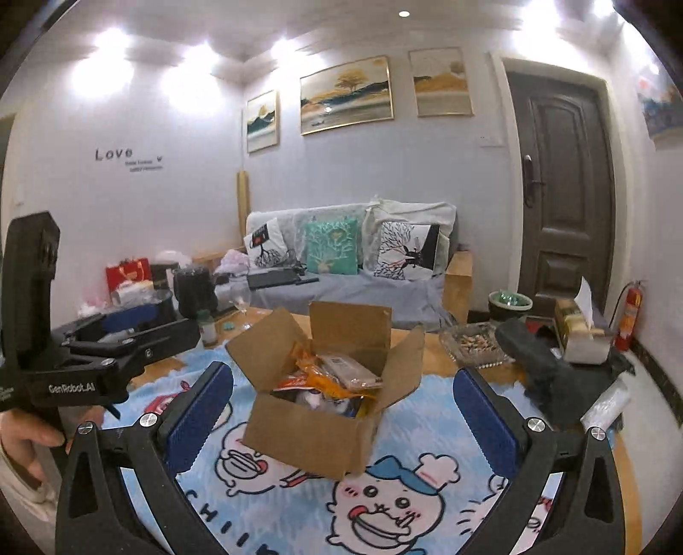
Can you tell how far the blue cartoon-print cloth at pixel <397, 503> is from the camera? 23.3 centimeters.
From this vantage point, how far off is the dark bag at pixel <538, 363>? 32.4 centimeters.
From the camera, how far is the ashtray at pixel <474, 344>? 55.7 centimeters.
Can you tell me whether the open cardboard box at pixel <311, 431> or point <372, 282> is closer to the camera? The open cardboard box at pixel <311, 431>.
